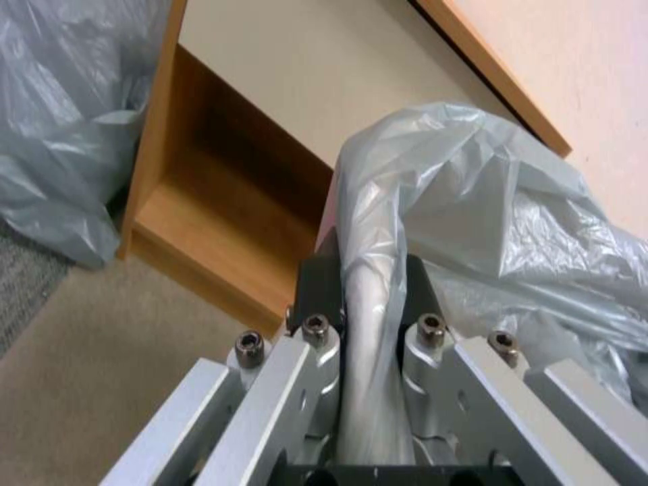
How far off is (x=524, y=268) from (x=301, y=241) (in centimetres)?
46.9

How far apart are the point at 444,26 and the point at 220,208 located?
0.383 meters

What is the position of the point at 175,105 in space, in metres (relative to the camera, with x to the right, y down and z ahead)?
(-0.182, -0.125, 0.401)

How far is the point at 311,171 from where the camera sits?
707 mm

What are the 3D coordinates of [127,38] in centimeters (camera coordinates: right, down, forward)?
(-23.5, -18.2, 39.1)

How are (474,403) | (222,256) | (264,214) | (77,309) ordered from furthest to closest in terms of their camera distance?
(264,214)
(222,256)
(77,309)
(474,403)

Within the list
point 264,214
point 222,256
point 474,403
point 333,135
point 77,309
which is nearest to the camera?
point 474,403

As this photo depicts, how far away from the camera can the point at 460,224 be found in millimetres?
153

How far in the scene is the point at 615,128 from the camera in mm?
653

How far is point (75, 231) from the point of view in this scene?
1.287 feet

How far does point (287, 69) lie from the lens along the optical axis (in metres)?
0.319

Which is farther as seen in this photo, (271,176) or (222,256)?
(271,176)

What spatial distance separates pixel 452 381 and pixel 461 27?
264 millimetres

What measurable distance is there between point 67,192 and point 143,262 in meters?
0.123

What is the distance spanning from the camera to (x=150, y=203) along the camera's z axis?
45.8 centimetres

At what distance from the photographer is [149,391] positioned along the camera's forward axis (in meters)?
0.407

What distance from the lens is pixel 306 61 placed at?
313mm

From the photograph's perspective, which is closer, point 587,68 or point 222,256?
point 222,256

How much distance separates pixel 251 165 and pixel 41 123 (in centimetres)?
32.4

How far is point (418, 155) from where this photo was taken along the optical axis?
12.2 cm

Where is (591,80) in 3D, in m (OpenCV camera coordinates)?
(0.505, -0.227, 0.615)
